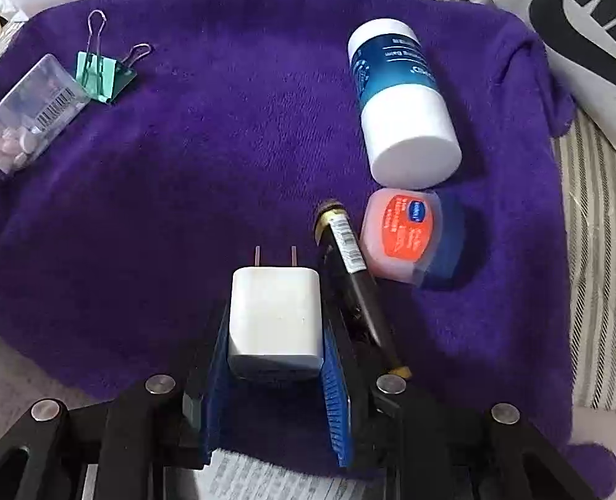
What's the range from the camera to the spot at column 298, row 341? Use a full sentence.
The spot at column 298, row 341 has a depth from the camera of 103 mm.

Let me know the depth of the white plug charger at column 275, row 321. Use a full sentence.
The camera sees the white plug charger at column 275, row 321 at a depth of 105 mm.

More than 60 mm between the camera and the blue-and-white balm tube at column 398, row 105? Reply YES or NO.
YES

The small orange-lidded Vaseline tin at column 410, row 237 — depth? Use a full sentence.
The camera is separated from the small orange-lidded Vaseline tin at column 410, row 237 by 122 mm.

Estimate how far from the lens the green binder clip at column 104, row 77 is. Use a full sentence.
In camera coordinates, the green binder clip at column 104, row 77 has a depth of 177 mm.

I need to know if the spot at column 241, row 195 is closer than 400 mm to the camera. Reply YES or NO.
YES

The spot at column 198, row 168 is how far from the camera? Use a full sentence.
From the viewpoint of this photo, the spot at column 198, row 168 is 162 mm away.

